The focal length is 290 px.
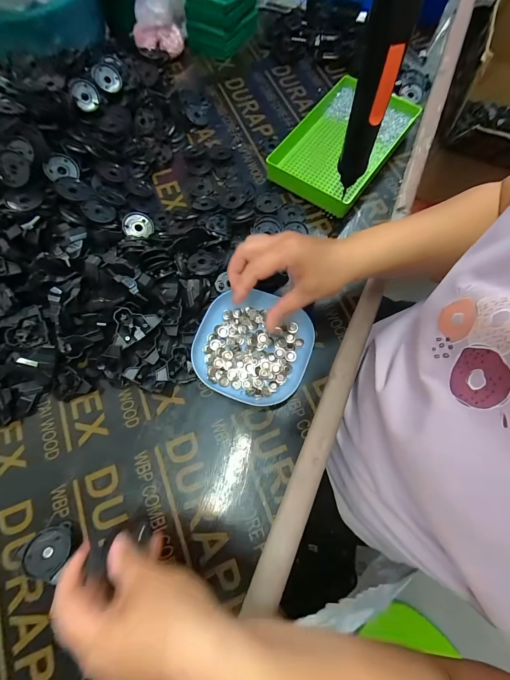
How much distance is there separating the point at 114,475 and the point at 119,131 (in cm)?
52.7

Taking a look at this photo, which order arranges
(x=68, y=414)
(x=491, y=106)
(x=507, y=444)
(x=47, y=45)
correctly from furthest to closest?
(x=491, y=106)
(x=47, y=45)
(x=68, y=414)
(x=507, y=444)

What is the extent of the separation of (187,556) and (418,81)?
2.711 feet

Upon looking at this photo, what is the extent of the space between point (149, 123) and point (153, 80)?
110 mm

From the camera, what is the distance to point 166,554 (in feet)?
1.02

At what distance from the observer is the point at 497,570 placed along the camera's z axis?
164mm

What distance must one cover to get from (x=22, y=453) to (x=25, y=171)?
356 mm

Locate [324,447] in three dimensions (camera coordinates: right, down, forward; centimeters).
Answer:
(8.1, 12.5, 33.3)

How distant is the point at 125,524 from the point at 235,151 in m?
0.57

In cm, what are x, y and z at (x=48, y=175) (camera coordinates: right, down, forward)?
(-28.8, -23.1, 40.2)

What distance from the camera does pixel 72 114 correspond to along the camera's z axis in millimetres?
452

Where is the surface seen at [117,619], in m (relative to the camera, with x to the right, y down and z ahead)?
(-0.096, 0.195, 0.201)

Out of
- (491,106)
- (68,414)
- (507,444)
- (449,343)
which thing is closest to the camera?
(507,444)

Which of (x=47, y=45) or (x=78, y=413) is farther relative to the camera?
(x=47, y=45)

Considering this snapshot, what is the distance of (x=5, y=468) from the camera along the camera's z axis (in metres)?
0.34

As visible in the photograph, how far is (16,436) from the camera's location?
13.87 inches

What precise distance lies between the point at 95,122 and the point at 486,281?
59.6cm

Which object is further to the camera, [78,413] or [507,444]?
[78,413]

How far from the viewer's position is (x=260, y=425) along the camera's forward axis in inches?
13.97

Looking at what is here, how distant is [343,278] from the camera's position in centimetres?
29.9

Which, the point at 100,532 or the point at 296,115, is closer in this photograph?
the point at 100,532

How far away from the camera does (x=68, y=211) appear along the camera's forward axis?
39.7 cm

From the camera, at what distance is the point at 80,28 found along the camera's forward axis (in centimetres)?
54.3
